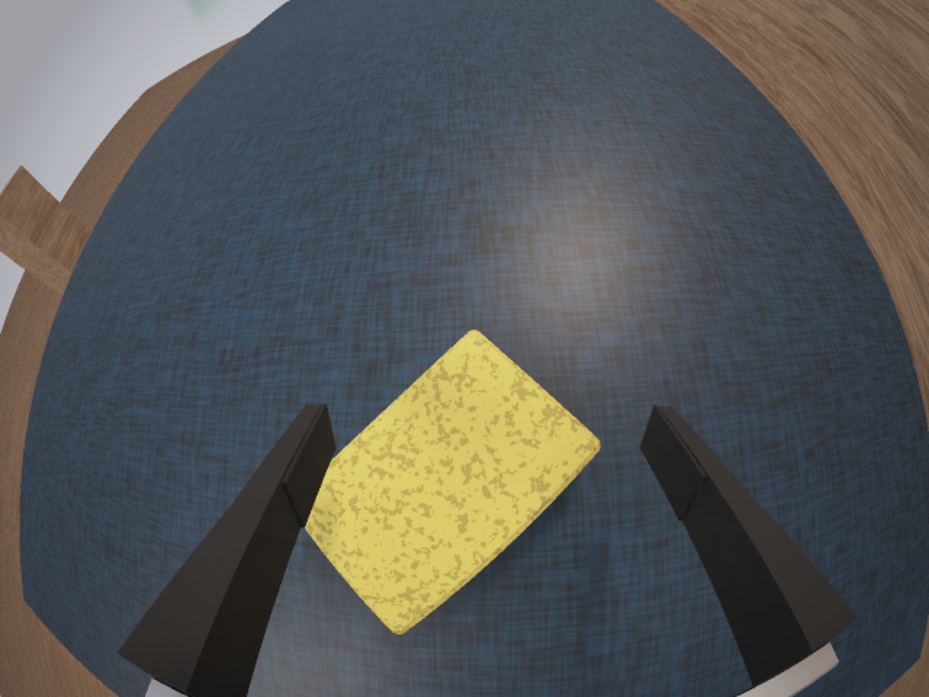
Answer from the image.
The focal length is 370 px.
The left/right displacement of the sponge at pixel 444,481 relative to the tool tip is 1.5 centimeters to the left.
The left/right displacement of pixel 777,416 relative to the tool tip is 14.5 centimeters to the right.
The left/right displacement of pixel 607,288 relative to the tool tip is 6.2 centimeters to the right.
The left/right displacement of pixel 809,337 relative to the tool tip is 18.6 centimeters to the right.
